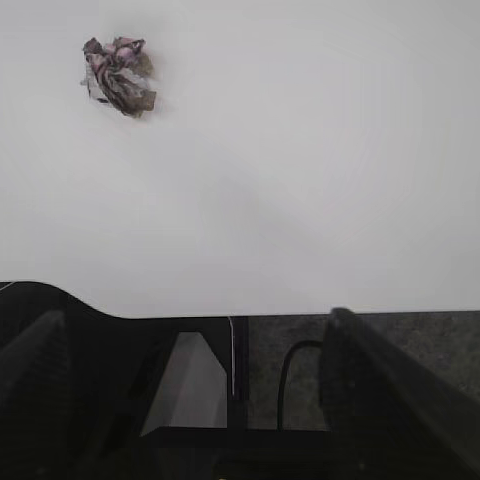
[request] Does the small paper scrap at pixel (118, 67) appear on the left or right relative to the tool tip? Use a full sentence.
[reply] To center on the small paper scrap at pixel (118, 67), the arm must translate left.
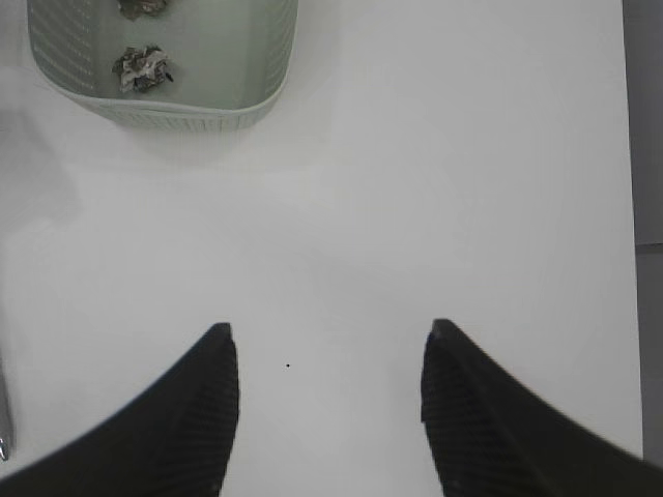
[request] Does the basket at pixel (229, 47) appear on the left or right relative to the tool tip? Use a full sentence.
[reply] To center on the basket at pixel (229, 47), the arm must translate left.
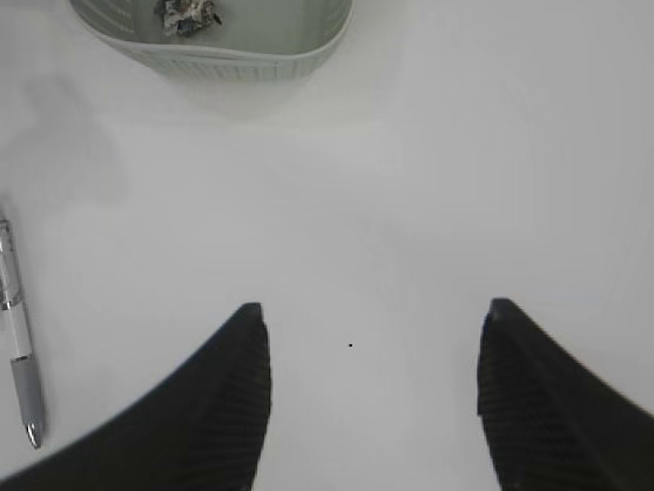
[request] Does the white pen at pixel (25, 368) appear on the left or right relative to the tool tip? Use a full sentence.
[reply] To center on the white pen at pixel (25, 368), the arm must translate left.
